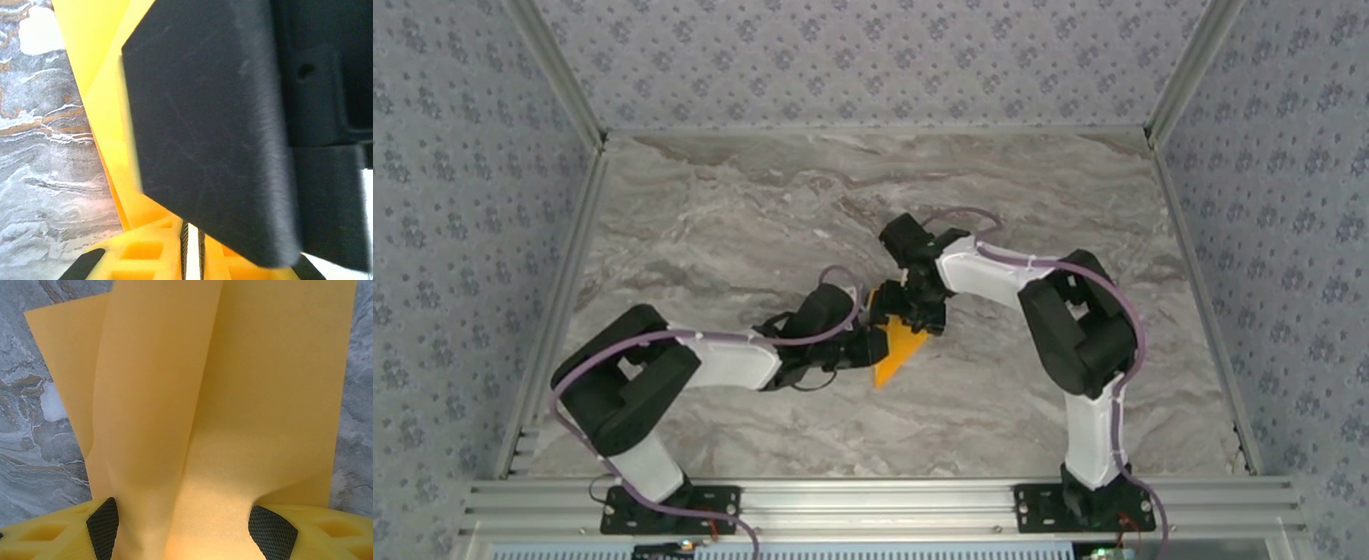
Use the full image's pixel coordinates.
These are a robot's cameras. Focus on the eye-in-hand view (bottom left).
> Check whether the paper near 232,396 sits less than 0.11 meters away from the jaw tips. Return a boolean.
True
